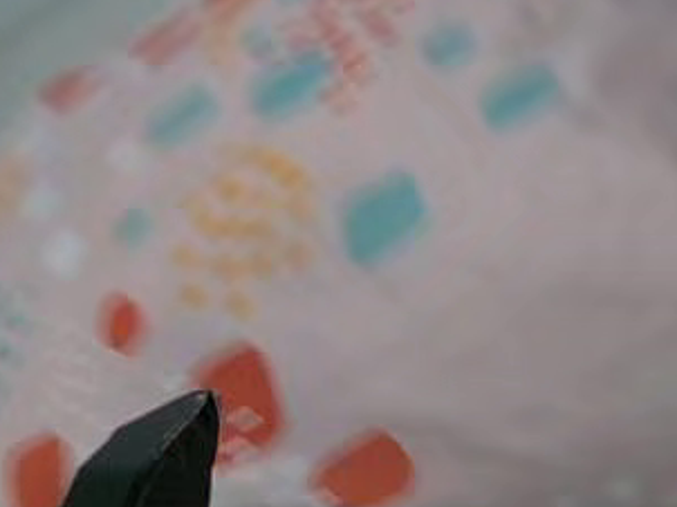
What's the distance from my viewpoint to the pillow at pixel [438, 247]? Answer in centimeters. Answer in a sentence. The pillow at pixel [438, 247] has a depth from the camera of 26 cm.
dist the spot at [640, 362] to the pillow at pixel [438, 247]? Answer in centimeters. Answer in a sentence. As the crow flies, the spot at [640, 362] to the pillow at pixel [438, 247] is 7 cm.
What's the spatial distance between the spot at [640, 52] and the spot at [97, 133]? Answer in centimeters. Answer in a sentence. The distance separating the spot at [640, 52] and the spot at [97, 133] is roughly 22 cm.
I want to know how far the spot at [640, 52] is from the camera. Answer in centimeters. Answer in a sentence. Relative to the camera, the spot at [640, 52] sits at a depth of 28 cm.
